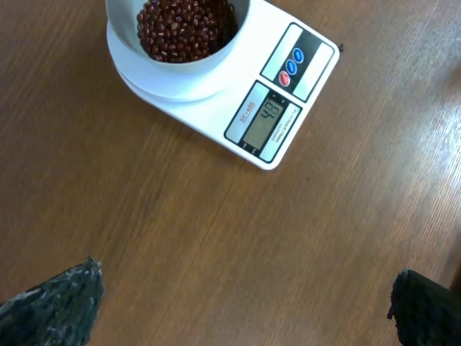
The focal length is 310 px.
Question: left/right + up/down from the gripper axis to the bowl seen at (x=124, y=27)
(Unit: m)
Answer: Left 0.113 m, then up 0.068 m

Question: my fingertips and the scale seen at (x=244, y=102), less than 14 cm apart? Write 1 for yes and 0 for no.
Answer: 0

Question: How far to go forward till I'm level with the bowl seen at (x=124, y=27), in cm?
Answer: 23.1 cm

